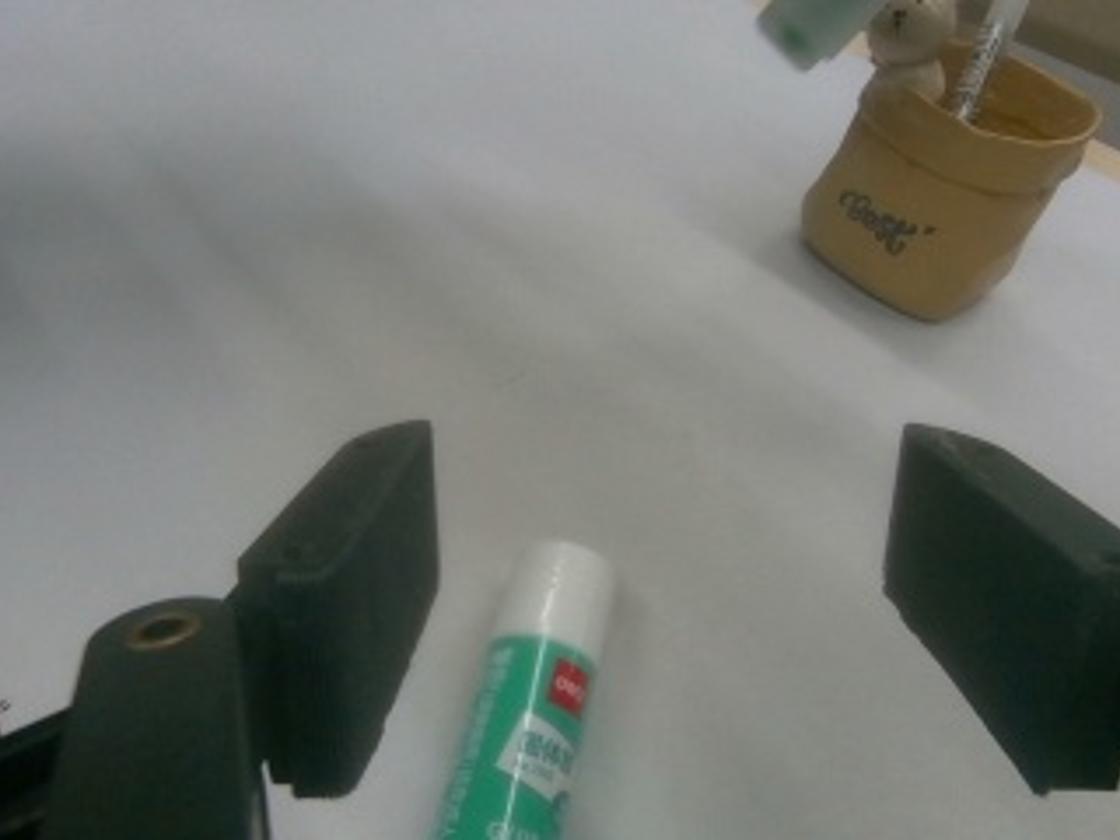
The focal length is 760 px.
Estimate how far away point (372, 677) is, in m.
0.075
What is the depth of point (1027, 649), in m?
0.073
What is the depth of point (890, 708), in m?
0.190
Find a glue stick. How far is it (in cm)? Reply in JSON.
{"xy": [519, 747], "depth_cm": 14.9}
